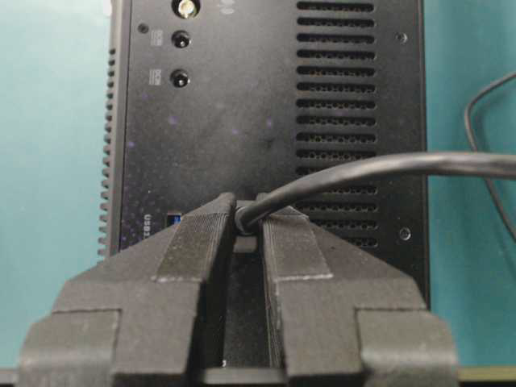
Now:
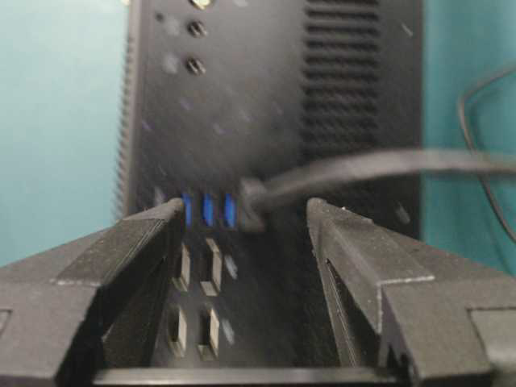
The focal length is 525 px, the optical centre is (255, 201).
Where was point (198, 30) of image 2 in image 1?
[183, 40]
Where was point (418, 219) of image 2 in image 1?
[420, 236]
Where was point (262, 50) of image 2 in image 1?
[251, 60]
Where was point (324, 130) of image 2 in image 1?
[318, 143]
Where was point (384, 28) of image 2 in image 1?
[380, 34]
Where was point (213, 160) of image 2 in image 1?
[201, 177]
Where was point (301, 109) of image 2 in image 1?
[293, 122]
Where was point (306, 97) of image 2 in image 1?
[299, 110]
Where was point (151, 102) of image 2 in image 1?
[134, 118]
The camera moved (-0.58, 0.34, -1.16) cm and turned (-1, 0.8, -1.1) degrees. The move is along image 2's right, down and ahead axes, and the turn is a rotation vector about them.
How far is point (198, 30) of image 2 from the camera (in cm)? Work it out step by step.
In image 1: (183, 40)
Lens distortion: small
Corrected for the turn = (183, 40) rotated by (1, -0.8, 1.1) degrees = (178, 28)
Shift in x = 178 - 198 = -20 px
Pixels from centre = 178 - 255 = -77 px
Depth = (focal length × move right - pixels from centre × move ahead) / shift = (525 × (-0.58) - (-77) × (-1.16)) / (-20) = (-304.5 - 89.32) / (-20) = -393.82 / (-20) = 19.7 cm
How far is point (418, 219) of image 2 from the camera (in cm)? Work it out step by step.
In image 1: (420, 236)
Lens distortion: small
Corrected for the turn = (420, 236) rotated by (1, -0.8, 1.1) degrees = (411, 230)
Shift in y = 230 - 219 = 11 px
Pixels from centre = 230 - 201 = 29 px
Depth = (focal length × move down - pixels from centre × move ahead) / shift = (525 × 0.34 - 29 × (-1.16)) / 11 = (178.5 - (-33.64)) / 11 = 212.14 / 11 = 19.3 cm
